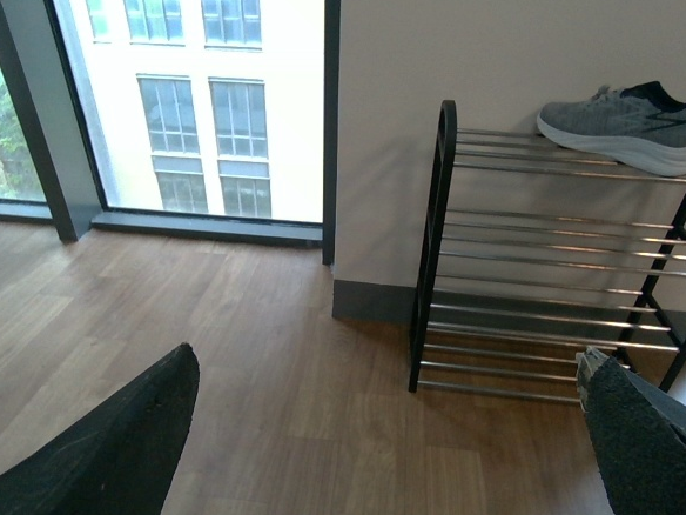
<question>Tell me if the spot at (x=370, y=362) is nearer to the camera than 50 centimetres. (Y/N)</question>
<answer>N</answer>
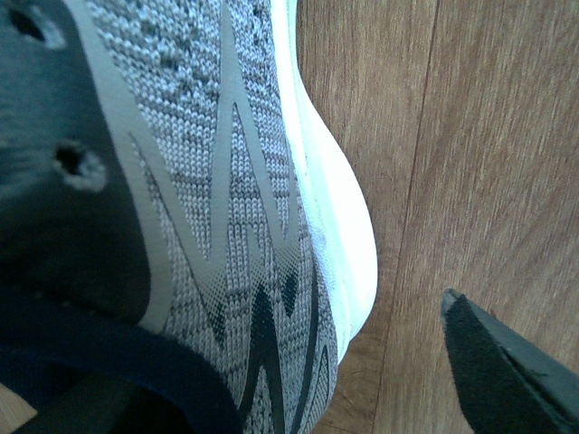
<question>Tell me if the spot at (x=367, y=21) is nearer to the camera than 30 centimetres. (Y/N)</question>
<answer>Y</answer>
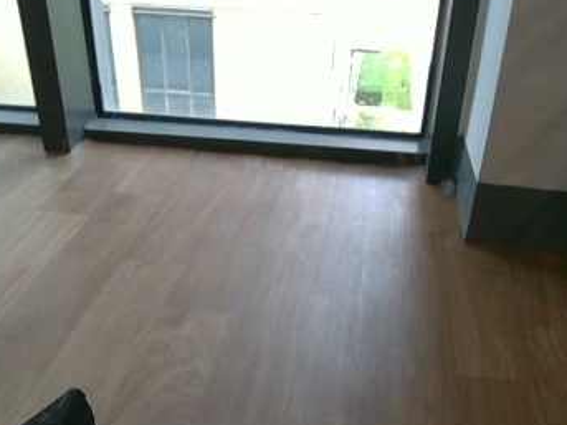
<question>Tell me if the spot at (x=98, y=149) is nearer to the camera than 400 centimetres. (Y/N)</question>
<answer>Y</answer>
